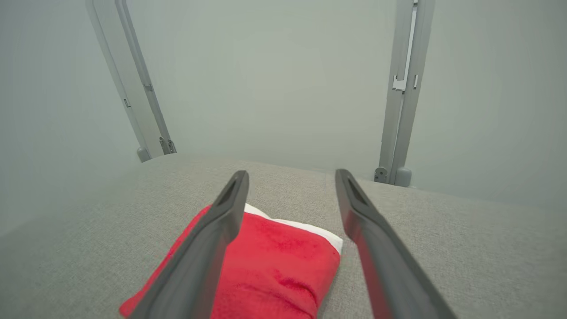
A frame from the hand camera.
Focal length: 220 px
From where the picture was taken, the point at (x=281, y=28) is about 0.594 m away.
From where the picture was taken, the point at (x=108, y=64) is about 0.768 m away.
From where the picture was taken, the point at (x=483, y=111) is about 0.477 m away.
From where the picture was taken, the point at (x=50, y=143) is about 0.645 m away.
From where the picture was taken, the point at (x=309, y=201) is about 0.330 m away.
